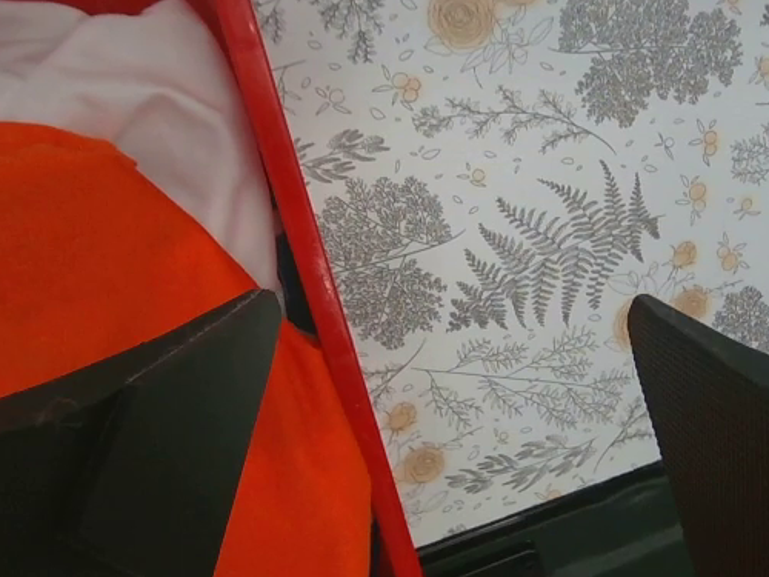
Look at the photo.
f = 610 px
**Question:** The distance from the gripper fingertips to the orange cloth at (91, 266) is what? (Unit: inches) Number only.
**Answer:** 6.1

